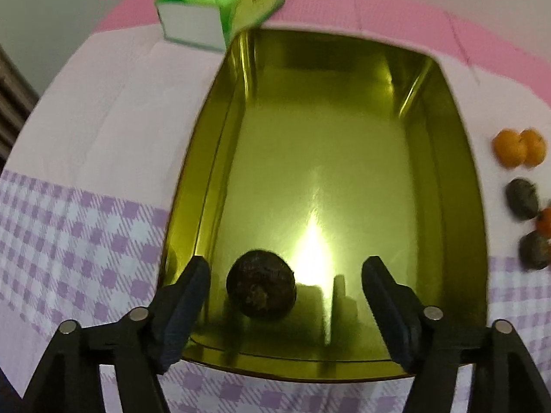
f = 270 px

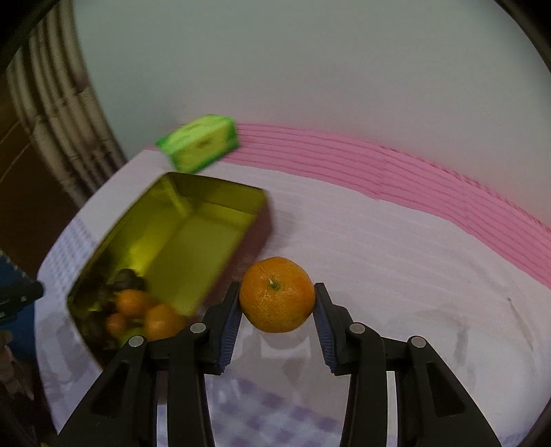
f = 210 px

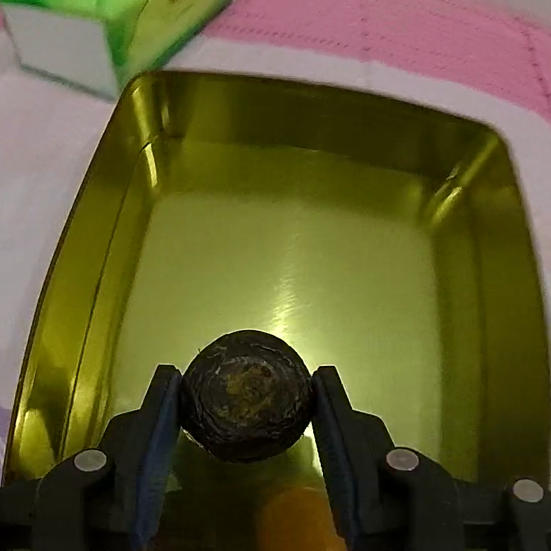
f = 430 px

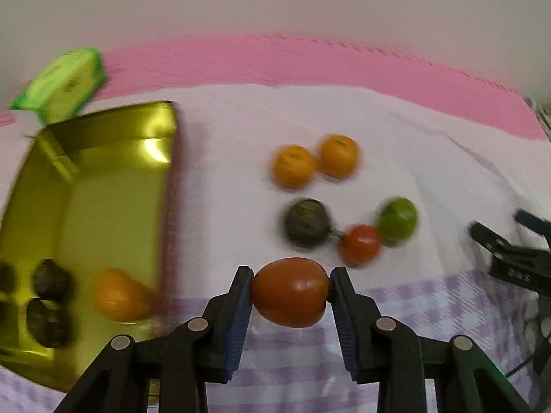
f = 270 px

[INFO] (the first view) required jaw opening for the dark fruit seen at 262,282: 39mm
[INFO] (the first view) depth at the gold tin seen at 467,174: 148mm
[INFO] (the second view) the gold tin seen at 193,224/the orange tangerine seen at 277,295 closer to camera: the orange tangerine
